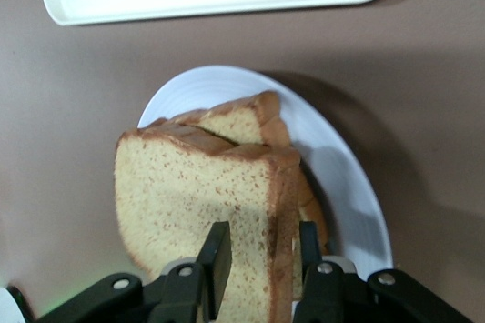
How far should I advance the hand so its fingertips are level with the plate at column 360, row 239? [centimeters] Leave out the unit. 2.3
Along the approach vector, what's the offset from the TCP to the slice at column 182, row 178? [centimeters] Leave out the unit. 1.1
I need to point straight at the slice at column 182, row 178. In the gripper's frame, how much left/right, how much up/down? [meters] left: 0.040, up: 0.026
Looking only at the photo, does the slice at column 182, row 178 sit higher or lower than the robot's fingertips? higher
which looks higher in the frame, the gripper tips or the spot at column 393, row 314 the gripper tips
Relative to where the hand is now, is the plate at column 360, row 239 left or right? right
